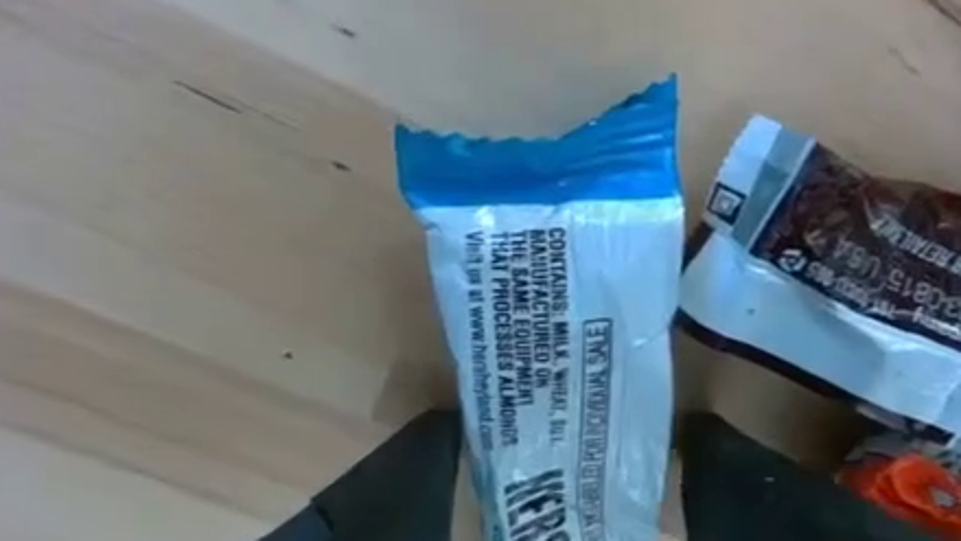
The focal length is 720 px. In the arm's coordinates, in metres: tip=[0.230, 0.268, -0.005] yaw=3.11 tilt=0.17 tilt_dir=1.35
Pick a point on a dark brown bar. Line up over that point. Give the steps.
Dark brown bar: at (959, 292)
Where the gripper would land: (585, 453)
Gap right in the image: about 0.044 m
Gap up in the image: about 0.031 m
Image right, in the arm's axes = (cos(yaw), sin(yaw)) = (cos(3.11), sin(3.11)) = (-1.000, 0.032)
Image up, in the arm's axes = (-sin(yaw), cos(yaw)) = (-0.032, -1.000)
Move = gap right * image right + gap up * image up = 0.044 * (-1.000, 0.032) + 0.031 * (-0.032, -1.000) = (-0.045, -0.030) m
New position = tip + move = (0.230, 0.268) + (-0.045, -0.030) = (0.185, 0.238) m
Length of the move = sqrt((-0.045)^2 + (-0.030)^2) = 0.054 m
Lined up already (within 0.02 m)? 0.054 >= 0.02, so no
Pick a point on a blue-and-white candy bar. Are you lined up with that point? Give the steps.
Blue-and-white candy bar: at (550, 380)
Where the gripper would land: (585, 453)
Gap right in the image: about -0.006 m
Gap up in the image: about 0.021 m
Image right, in the arm's axes = (cos(yaw), sin(yaw)) = (cos(3.11), sin(3.11)) = (-1.000, 0.032)
Image up, in the arm's axes = (-sin(yaw), cos(yaw)) = (-0.032, -1.000)
Move = gap right * image right + gap up * image up = -0.006 * (-1.000, 0.032) + 0.021 * (-0.032, -1.000) = (0.005, -0.021) m
New position = tip + move = (0.230, 0.268) + (0.005, -0.021) = (0.235, 0.247) m
Length of the move = sqrt(0.005^2 + (-0.021)^2) = 0.022 m
Lined up (within 0.02 m)? 0.022 >= 0.02, so no
